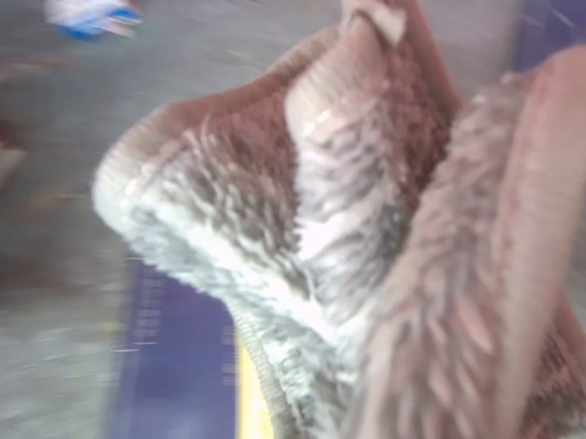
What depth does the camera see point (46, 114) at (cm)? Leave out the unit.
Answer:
34.8
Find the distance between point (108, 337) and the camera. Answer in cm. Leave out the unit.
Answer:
28.9
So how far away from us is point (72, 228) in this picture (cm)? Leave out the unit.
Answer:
31.7
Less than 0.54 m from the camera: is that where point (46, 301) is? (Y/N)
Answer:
Y
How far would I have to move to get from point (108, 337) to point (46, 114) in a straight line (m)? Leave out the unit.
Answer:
0.166
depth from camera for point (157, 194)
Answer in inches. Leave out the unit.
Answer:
2.8
